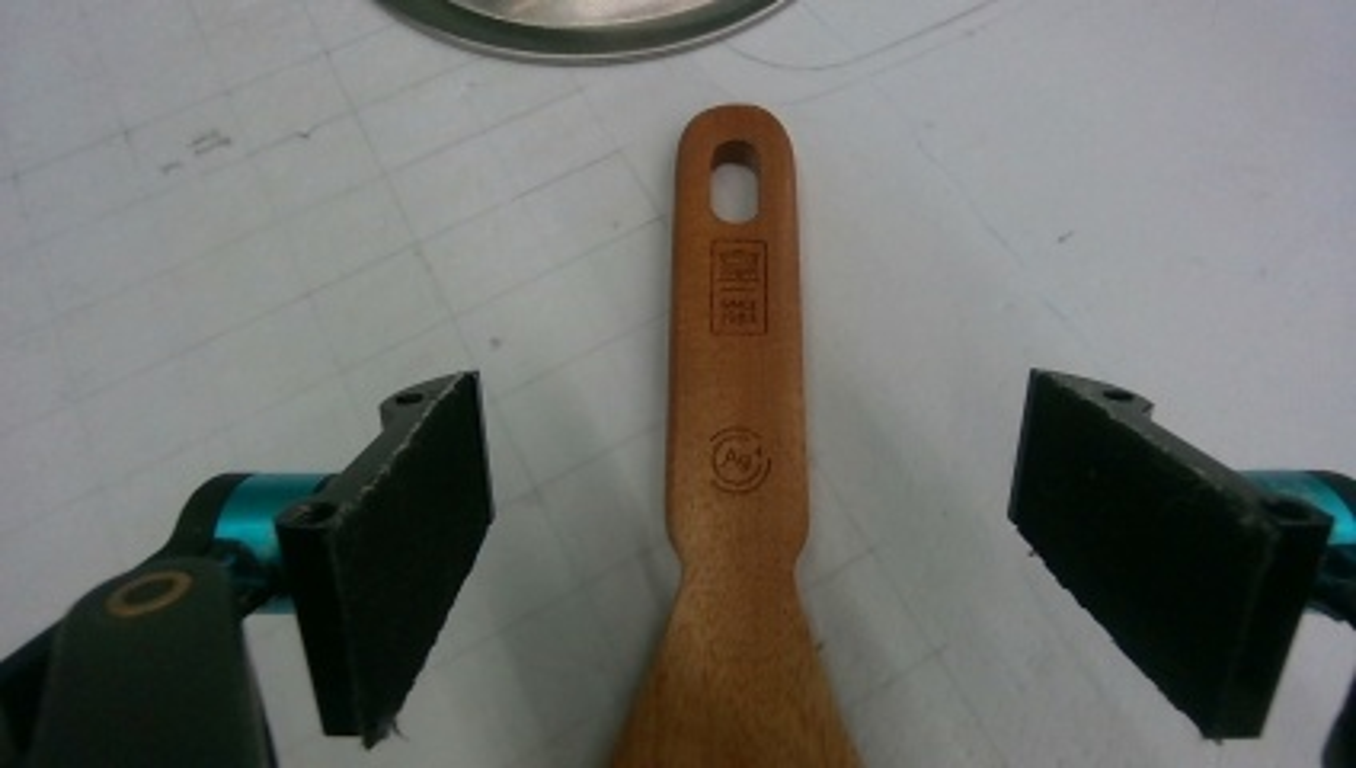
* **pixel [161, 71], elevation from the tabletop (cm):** 0
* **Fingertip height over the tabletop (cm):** 2
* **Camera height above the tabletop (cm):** 13
